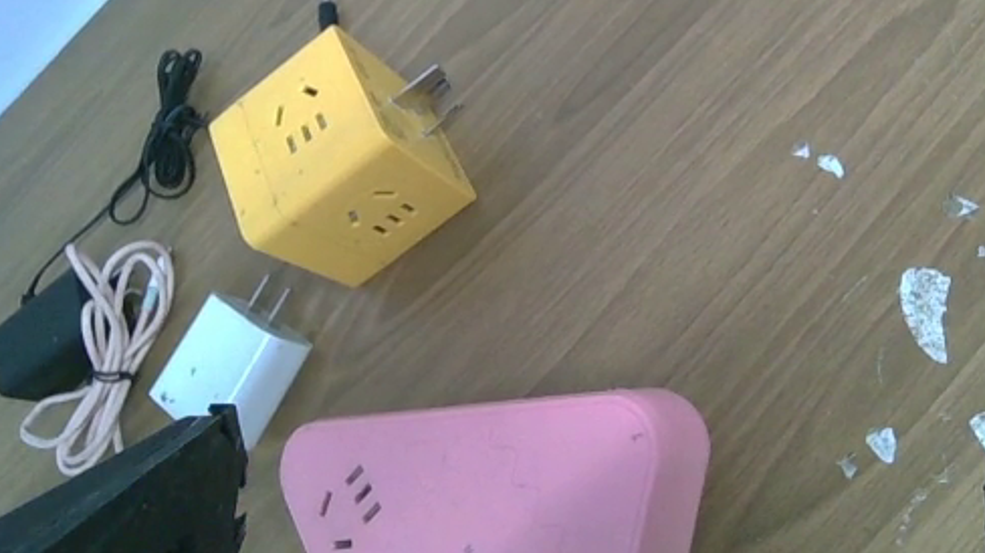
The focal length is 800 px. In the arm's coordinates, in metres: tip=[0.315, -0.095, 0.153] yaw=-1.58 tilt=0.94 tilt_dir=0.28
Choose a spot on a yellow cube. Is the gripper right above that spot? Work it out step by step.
Yellow cube: pixel (336, 158)
Where the gripper would land: (800, 509)
Gap right in the picture ≈ -0.123 m
Gap up in the picture ≈ 0.102 m
Picture right, in the arm's axes = (cos(yaw), sin(yaw)) = (cos(-1.58), sin(-1.58)) = (-0.009, -1.000)
Picture up, in the arm's axes = (-sin(yaw), cos(yaw)) = (1.000, -0.009)
Move = gap right × picture right + gap up × picture up = -0.123 × (-0.009, -1.000) + 0.102 × (1.000, -0.009) = (0.103, 0.122) m
New position = tip + move = (0.315, -0.095) + (0.103, 0.122) = (0.418, 0.027) m
Distance to move = √(0.103² + 0.122²) = 0.160 m
Lined up (within 0.02 m)? 0.160 ≥ 0.02, so no
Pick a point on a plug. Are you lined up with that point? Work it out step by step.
Plug: pixel (237, 360)
Where the gripper would land: (800, 509)
Gap right in the picture ≈ -0.184 m
Gap up in the picture ≈ 0.051 m
Picture right, in the arm's axes = (cos(yaw), sin(yaw)) = (cos(-1.58), sin(-1.58)) = (-0.009, -1.000)
Picture up, in the arm's axes = (-sin(yaw), cos(yaw)) = (1.000, -0.009)
Move = gap right × picture right + gap up × picture up = -0.184 × (-0.009, -1.000) + 0.051 × (1.000, -0.009) = (0.053, 0.184) m
New position = tip + move = (0.315, -0.095) + (0.053, 0.184) = (0.368, 0.089) m
Distance to move = √(0.053² + 0.184²) = 0.191 m
Lined up (within 0.02 m)? 0.191 ≥ 0.02, so no
